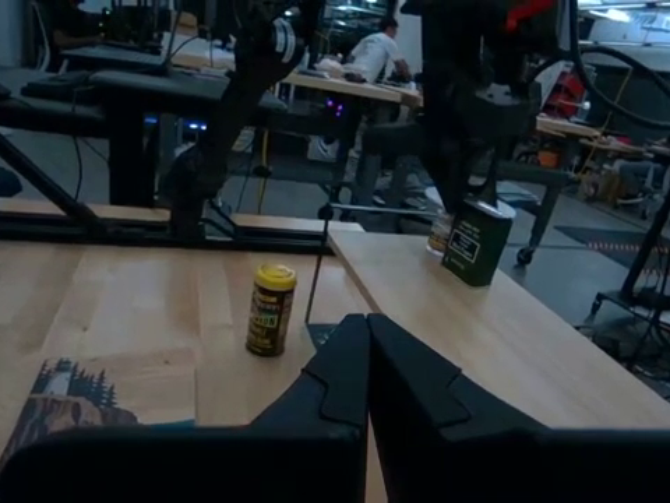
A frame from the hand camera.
Q: the depth at the point at (525, 239)? (in centimetres) Number only.
A: 357
Q: Can you see whether the point at (193, 183) or the point at (612, 185) is farther from the camera?
A: point at (612, 185)
Q: Does the point at (175, 180) or the point at (465, 336) sit farther from the camera?
A: point at (175, 180)
Q: depth from camera for the point at (257, 439)
(in centimetres) Number only.
A: 3
Q: Report the depth value at the point at (45, 370). (in centimetres) Number only.
A: 45
Q: What is the Euclidean distance between the point at (45, 370) and the point at (175, 180)? (in centimetres) Number only.
A: 37
